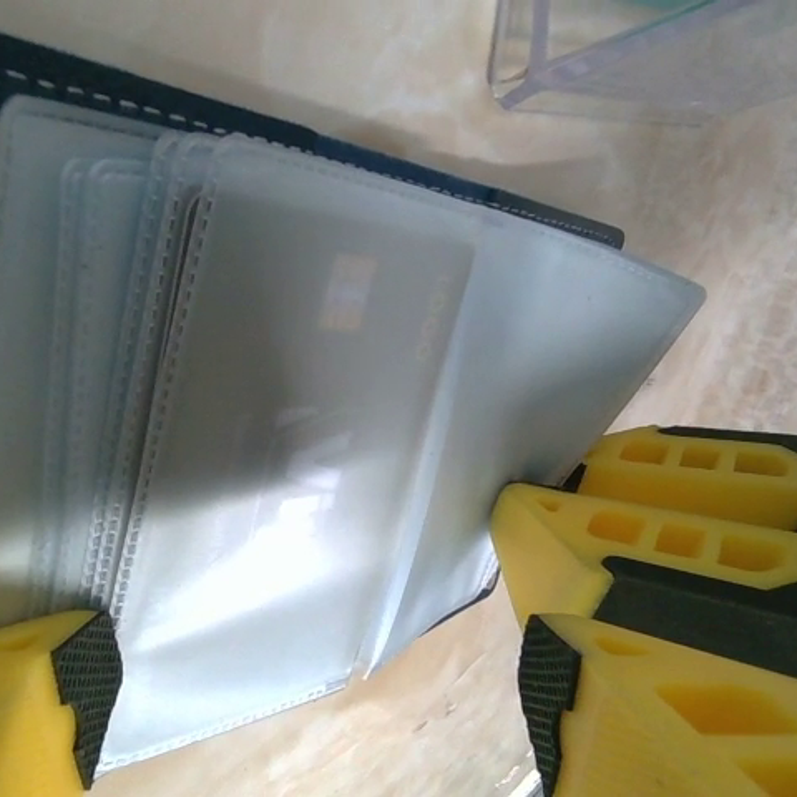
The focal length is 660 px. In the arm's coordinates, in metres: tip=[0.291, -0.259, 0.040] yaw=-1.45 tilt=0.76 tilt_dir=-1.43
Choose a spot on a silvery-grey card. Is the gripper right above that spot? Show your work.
Silvery-grey card: at (322, 382)
Going straight down, the gripper lands at: (239, 580)
Offset right in the picture ≈ 0.016 m
Offset up in the picture ≈ 0.030 m
Picture right, in the arm's axes = (cos(yaw), sin(yaw)) = (cos(-1.45), sin(-1.45)) = (0.121, -0.993)
Picture up, in the arm's axes = (-sin(yaw), cos(yaw)) = (0.993, 0.121)
Move = offset right * picture right + offset up * picture up = 0.016 * (0.121, -0.993) + 0.030 * (0.993, 0.121) = (0.032, -0.012) m
Target = tip + move = (0.291, -0.259) + (0.032, -0.012) = (0.323, -0.271) m
Length of the move = sqrt(0.032^2 + (-0.012)^2) = 0.034 m
Lined up (within 0.02 m)? 0.034 >= 0.02, so no
